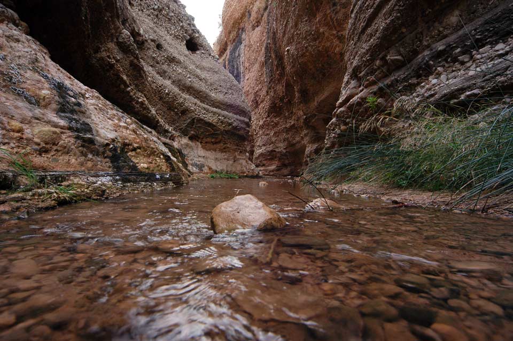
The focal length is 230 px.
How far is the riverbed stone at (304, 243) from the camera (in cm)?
97.7
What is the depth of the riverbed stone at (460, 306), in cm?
52.8
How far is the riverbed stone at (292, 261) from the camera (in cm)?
78.5
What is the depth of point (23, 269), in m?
0.693
